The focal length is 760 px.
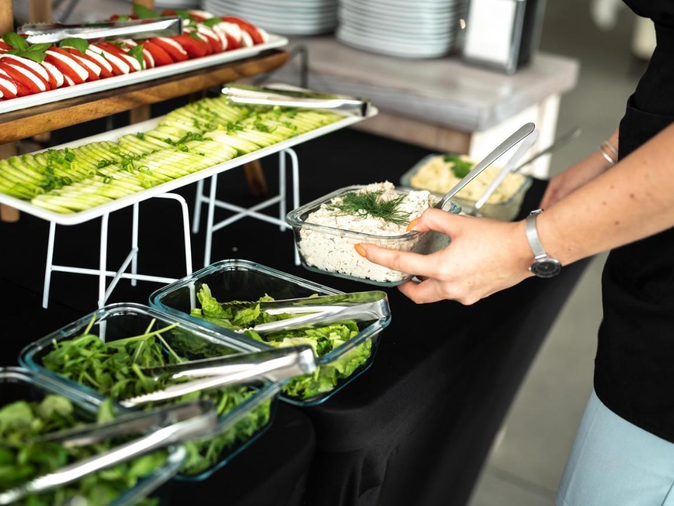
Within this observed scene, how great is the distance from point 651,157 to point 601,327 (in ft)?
1.10

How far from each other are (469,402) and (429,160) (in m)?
0.57

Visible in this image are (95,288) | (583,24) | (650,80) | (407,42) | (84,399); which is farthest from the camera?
(583,24)

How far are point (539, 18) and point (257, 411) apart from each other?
5.98 feet

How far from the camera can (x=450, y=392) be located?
3.99 ft

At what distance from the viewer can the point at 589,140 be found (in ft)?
15.3

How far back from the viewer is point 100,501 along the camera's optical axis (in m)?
0.63

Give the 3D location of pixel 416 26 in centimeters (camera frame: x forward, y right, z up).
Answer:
(227, 24, 67)

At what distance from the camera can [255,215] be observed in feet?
4.74

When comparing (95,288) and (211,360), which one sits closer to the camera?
(211,360)

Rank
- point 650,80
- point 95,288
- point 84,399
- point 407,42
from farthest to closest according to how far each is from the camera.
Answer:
1. point 407,42
2. point 95,288
3. point 650,80
4. point 84,399

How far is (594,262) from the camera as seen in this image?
360cm

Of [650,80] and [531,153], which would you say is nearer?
[650,80]

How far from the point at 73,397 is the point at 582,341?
244 centimetres

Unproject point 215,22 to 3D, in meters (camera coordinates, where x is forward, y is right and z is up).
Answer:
(1.53, -0.24, 0.46)

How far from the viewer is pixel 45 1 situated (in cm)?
161

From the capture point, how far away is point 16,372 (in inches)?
31.0

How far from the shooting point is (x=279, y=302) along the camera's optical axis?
100 cm

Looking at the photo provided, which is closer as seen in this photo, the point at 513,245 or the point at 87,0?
the point at 513,245

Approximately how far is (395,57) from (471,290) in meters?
1.54

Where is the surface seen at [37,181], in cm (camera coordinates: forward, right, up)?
(104, -41, 10)

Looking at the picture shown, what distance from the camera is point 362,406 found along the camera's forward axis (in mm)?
941

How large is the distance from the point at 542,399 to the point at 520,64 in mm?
1091
